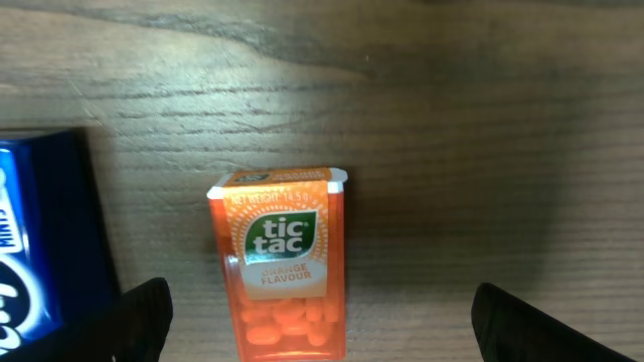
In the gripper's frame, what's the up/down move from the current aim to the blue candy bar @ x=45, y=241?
up by 1.8cm
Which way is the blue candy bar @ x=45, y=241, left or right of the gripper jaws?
left
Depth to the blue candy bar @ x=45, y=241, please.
9.3cm
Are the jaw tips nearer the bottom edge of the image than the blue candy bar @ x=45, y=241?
yes
